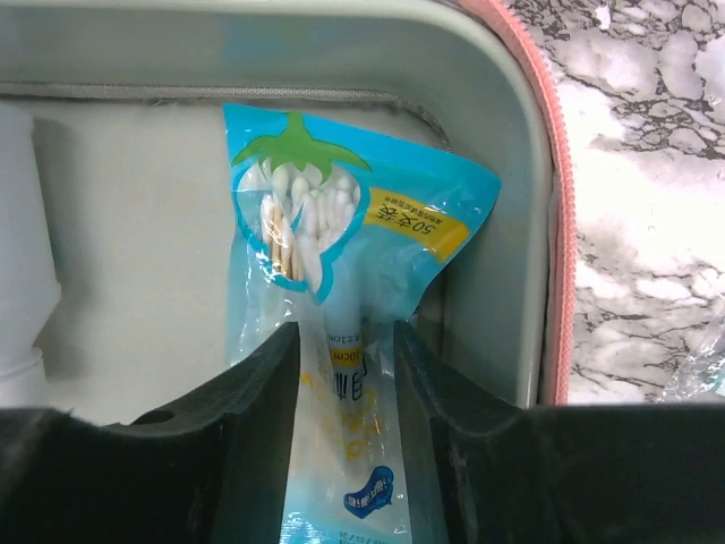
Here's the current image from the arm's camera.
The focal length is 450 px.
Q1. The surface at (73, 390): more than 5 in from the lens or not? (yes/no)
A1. yes

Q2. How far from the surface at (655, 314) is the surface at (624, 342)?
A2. approx. 0.7 in

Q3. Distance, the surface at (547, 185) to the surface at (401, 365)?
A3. approx. 2.1 in

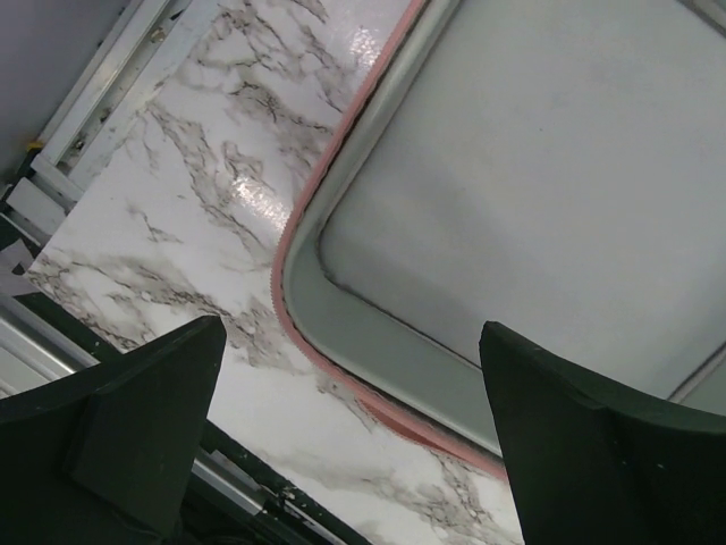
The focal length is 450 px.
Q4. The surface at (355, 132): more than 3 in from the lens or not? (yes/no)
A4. yes

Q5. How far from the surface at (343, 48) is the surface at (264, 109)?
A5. approx. 2.0 in

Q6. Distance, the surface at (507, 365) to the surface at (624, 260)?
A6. approx. 6.5 in

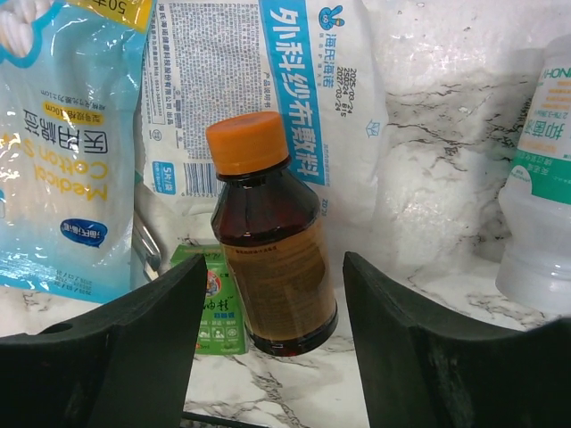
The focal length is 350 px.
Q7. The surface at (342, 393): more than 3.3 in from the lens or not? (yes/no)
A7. yes

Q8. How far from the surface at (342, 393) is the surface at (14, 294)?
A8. approx. 8.4 in

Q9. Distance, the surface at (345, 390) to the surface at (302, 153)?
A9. approx. 5.8 in

